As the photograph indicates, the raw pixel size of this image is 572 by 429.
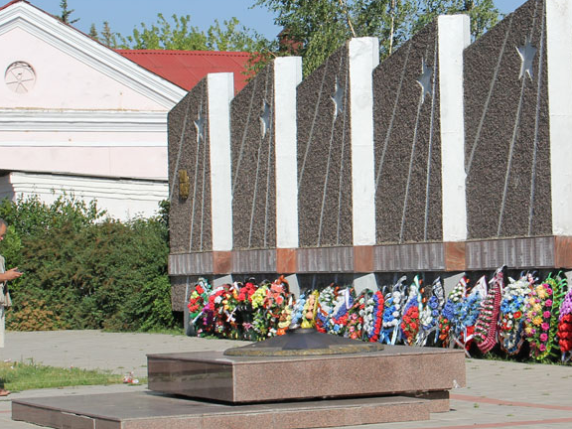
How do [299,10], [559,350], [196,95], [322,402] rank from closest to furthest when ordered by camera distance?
[322,402], [559,350], [196,95], [299,10]

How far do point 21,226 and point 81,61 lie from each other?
11.3 m

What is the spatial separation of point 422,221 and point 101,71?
2315 centimetres

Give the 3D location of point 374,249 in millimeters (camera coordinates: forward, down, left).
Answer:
(19245, 494, -1245)

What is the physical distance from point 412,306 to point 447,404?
7.93 meters

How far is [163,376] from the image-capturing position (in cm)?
1030

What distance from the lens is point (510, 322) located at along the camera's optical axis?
15.5 meters

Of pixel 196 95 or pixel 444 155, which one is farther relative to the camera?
pixel 196 95

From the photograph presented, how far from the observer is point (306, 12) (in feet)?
125

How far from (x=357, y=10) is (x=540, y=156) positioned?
24.1m

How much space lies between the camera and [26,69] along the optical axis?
39.1m

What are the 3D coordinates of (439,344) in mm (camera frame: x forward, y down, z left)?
(17411, 1648, -1949)

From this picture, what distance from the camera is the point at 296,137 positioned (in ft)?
72.0

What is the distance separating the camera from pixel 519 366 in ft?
48.1

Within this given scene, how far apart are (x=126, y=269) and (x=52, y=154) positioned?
13.6 metres

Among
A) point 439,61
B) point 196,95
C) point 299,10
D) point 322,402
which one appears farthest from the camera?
point 299,10

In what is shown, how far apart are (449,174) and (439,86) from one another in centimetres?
115

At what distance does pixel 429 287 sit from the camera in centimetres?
1782

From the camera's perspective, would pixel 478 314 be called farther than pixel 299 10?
No

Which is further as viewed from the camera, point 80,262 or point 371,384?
point 80,262

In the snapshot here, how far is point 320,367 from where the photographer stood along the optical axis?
9.38 meters

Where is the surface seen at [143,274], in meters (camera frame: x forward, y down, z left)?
(26.31, 1.14, 2.68)

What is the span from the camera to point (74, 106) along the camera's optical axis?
3945cm
